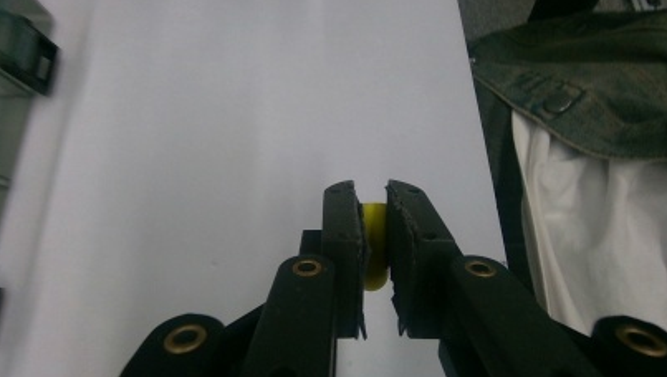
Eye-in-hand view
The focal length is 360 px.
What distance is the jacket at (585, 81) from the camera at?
27.8cm.
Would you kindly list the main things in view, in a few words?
Black gripper, yellow object, white tabletop, denim jacket, white cloth
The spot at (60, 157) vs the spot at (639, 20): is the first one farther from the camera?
Nope.
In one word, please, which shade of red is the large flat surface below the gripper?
White
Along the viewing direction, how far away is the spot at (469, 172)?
17.4cm.
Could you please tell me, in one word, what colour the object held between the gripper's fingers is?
Yellow
